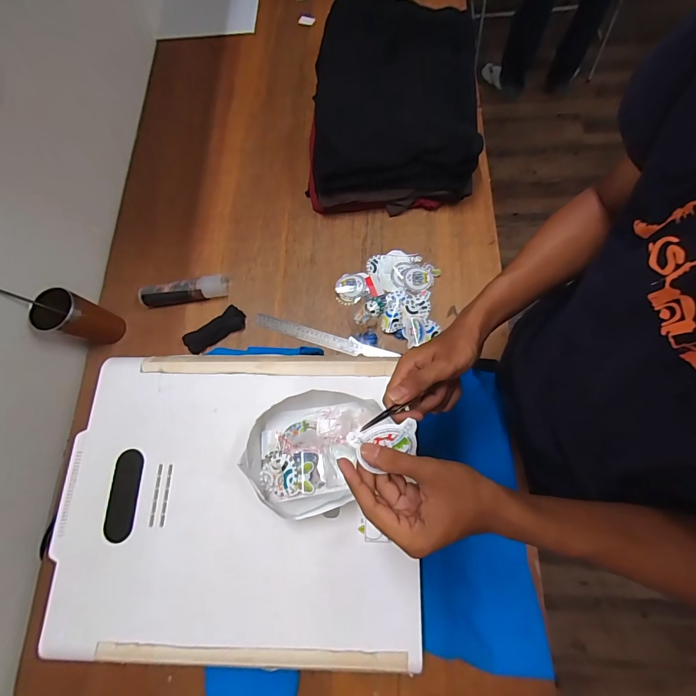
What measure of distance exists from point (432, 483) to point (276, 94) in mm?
1067

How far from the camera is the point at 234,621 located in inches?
19.47

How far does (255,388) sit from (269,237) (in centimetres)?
39.2

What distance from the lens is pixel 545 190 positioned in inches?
62.98

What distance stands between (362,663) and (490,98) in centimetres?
225.6

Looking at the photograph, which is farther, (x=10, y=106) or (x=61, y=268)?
(x=61, y=268)

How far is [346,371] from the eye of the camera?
55.8 cm

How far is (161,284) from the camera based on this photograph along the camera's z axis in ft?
2.63

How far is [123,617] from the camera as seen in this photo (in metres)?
0.52

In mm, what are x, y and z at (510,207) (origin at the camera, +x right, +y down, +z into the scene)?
(776, -668, 1592)

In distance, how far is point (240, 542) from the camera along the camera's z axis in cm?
51.6

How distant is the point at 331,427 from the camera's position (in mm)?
529

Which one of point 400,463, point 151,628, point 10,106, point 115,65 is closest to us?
point 400,463

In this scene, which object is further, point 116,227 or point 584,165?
point 584,165

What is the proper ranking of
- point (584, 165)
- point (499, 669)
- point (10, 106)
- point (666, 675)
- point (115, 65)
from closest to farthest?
1. point (499, 669)
2. point (10, 106)
3. point (115, 65)
4. point (666, 675)
5. point (584, 165)

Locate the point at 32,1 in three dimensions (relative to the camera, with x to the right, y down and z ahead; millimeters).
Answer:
(-514, -572, 583)

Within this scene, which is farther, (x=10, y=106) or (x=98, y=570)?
(x=10, y=106)

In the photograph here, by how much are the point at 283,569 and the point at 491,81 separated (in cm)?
227.8

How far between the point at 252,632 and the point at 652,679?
1.46 meters

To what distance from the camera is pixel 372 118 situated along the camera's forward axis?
112.8 centimetres

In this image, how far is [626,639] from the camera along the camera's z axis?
1184 mm

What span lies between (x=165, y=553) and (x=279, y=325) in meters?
0.42

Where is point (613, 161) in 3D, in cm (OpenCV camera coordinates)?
(125.2, -88.1, 153.3)
